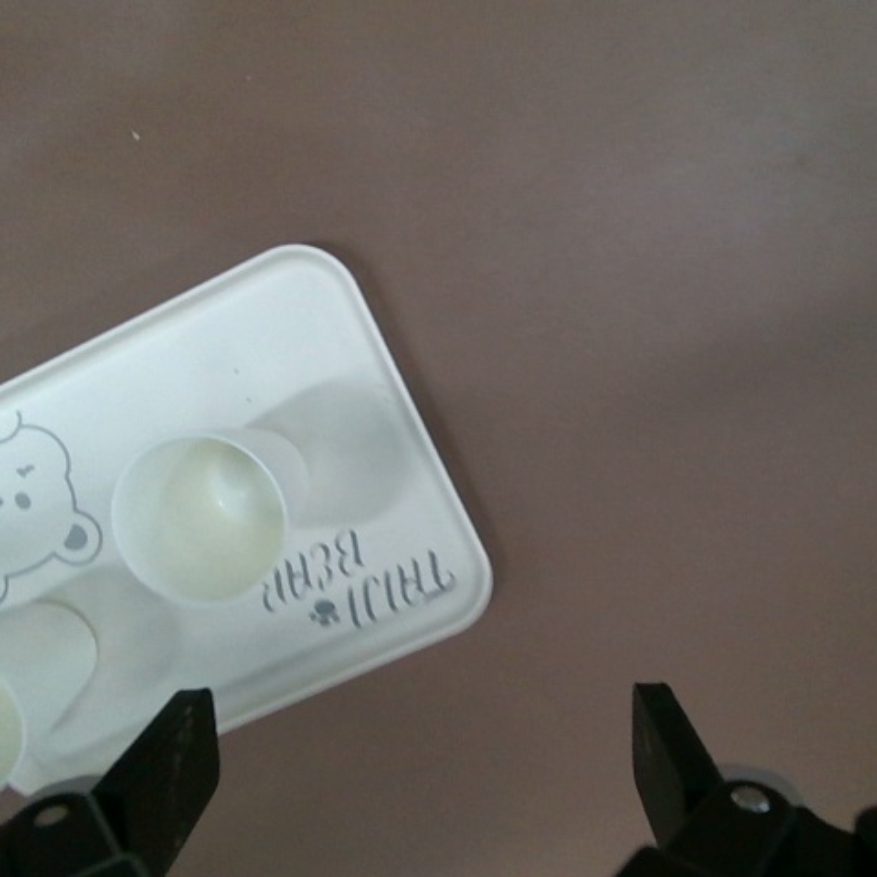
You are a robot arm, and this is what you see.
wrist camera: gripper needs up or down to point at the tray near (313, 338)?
Up.
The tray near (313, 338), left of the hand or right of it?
Left.
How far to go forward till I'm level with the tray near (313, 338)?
8 inches.
